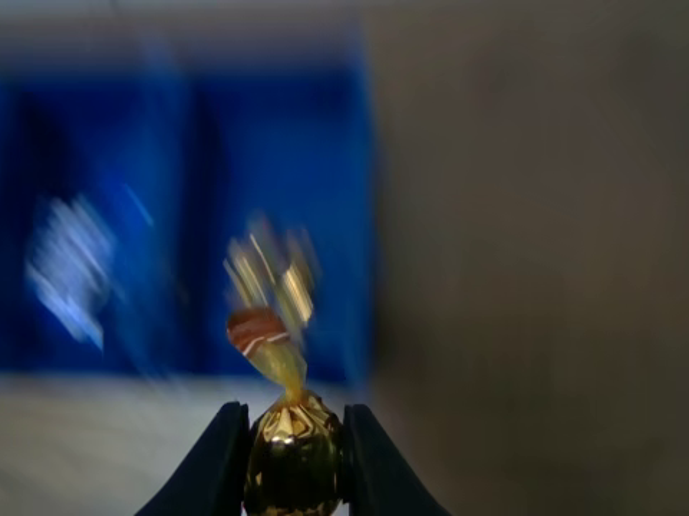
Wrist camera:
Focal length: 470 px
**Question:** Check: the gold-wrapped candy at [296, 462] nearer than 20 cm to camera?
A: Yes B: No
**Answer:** A: Yes

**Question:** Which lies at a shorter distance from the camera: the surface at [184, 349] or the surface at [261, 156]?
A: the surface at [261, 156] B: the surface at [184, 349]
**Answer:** B: the surface at [184, 349]

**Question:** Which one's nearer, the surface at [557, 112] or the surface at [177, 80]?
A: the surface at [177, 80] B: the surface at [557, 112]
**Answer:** A: the surface at [177, 80]

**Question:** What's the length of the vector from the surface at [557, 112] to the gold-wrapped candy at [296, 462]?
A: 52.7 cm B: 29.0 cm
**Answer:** B: 29.0 cm

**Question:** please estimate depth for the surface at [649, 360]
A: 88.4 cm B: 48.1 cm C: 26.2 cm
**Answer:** C: 26.2 cm

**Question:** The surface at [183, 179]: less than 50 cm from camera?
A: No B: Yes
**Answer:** B: Yes

